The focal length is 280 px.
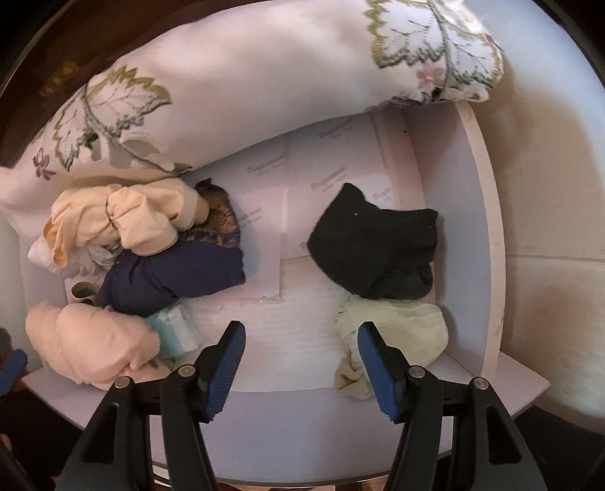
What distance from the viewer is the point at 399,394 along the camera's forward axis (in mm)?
63

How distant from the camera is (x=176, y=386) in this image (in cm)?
6.0

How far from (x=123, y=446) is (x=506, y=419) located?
0.095 metres

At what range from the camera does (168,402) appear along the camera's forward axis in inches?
2.13

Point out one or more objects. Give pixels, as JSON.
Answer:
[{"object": "open white drawer", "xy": [265, 416]}, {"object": "floral pillow", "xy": [246, 83]}, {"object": "peach roll", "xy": [91, 344]}]

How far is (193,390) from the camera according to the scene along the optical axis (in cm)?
6.4

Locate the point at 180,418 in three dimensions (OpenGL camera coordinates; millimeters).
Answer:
(-29, -36, -50)

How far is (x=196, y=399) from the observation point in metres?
0.061

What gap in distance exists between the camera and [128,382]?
0.060 meters

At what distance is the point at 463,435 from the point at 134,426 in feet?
0.272

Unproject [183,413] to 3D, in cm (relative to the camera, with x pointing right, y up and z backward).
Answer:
(-2.9, -3.5, -5.2)

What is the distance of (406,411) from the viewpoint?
0.197ft

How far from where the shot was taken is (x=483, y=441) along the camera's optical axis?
0.043 metres
